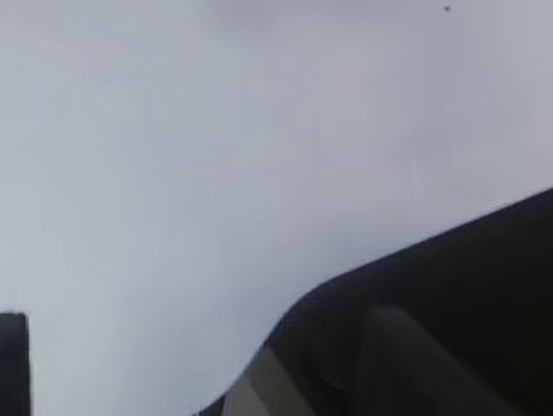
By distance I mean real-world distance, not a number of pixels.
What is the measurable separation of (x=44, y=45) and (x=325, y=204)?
0.107m

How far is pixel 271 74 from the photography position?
29.4cm

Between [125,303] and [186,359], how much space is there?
2.8cm

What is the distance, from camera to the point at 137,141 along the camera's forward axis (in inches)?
11.35

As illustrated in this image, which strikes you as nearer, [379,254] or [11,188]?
[11,188]

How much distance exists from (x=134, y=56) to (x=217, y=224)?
62 millimetres

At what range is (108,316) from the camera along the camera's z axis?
293 millimetres

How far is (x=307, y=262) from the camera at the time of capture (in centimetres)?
30.3

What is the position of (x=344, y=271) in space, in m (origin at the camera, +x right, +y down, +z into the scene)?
(0.023, 0.021, 0.305)

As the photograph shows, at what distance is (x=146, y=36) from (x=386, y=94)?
83 mm

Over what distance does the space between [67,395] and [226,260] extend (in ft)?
0.225

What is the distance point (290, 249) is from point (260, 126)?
42 millimetres

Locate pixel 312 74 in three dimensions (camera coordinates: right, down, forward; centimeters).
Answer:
(1.2, -4.5, 29.6)

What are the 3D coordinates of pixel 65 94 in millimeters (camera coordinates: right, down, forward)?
(-69, -37, 282)

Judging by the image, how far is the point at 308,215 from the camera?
30.1cm

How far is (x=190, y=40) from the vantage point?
0.288m

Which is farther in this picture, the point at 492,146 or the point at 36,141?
the point at 492,146

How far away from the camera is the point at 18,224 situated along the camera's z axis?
28.4 centimetres

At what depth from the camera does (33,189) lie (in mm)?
284

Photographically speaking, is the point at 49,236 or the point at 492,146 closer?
the point at 49,236

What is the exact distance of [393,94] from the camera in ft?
0.991
